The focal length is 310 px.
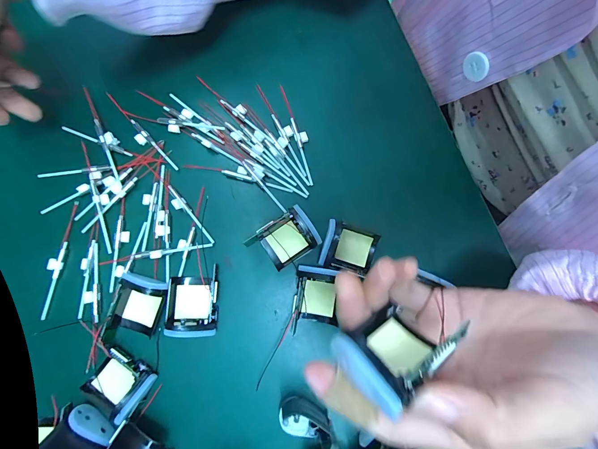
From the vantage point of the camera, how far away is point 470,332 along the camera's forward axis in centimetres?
15.3

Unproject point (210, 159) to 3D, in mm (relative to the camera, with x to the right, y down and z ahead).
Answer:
(-73, -54, 254)

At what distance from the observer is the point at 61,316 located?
23.5cm

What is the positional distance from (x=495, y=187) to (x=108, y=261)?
34.6 cm

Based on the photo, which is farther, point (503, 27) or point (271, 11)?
point (271, 11)

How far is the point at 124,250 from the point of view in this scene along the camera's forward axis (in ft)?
0.79

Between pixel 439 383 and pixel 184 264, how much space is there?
0.19m

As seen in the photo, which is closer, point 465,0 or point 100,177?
point 465,0

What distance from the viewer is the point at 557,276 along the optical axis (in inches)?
6.60

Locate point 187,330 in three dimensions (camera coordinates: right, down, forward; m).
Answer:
(-0.080, 0.075, 0.218)

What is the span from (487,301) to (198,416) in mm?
215

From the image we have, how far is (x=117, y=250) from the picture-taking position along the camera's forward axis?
241mm

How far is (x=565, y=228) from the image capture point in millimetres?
199

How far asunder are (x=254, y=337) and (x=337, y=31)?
0.895 ft

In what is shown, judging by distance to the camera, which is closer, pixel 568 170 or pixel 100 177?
pixel 568 170

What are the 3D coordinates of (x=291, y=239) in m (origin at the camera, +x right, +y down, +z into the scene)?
(-0.006, 0.012, 0.245)

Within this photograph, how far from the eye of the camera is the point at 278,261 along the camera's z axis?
0.24m

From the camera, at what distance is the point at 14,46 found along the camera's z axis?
0.709ft

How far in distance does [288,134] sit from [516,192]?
0.697 ft

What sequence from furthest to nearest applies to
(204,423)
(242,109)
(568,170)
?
(242,109)
(204,423)
(568,170)

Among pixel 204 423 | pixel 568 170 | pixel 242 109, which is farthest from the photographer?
pixel 242 109

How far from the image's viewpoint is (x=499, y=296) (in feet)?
0.53

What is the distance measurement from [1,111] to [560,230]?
0.40m
